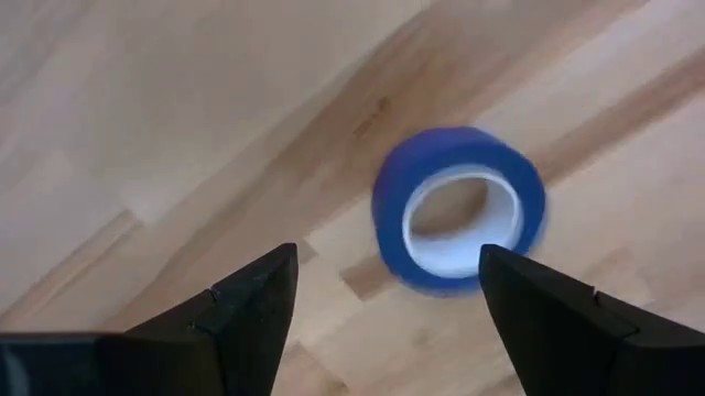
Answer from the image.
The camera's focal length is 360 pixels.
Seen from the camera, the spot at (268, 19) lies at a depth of 12 centimetres.
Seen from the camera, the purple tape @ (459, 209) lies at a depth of 15 centimetres.
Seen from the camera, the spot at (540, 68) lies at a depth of 13 centimetres.
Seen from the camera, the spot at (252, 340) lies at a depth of 7 centimetres.
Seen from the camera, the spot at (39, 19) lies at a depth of 11 centimetres.
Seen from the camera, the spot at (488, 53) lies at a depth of 12 centimetres.
